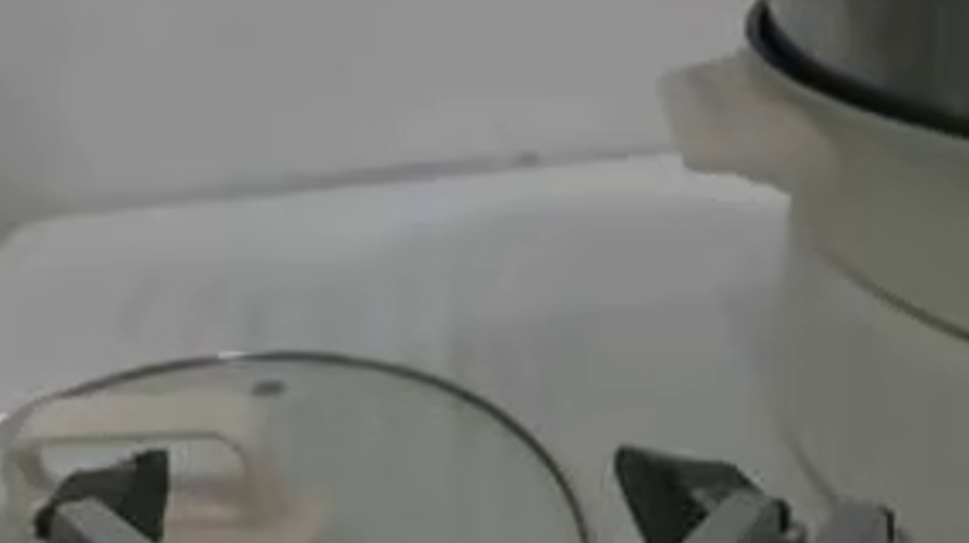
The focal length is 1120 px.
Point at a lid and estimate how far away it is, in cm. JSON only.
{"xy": [346, 466], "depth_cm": 42.0}
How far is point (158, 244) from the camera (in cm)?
64.9
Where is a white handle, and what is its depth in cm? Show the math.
Position in the image: (748, 134)
Edges: (701, 170), (782, 92)
Apparent span = sqrt((782 - 701)^2 + (170 - 92)^2) = 112 px
Real span ≈ 3.3 cm
Depth = focal length * real span / apparent span = 1120 * 3.3 / 112 = 33.0 cm
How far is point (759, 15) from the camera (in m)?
0.368
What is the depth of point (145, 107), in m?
0.691
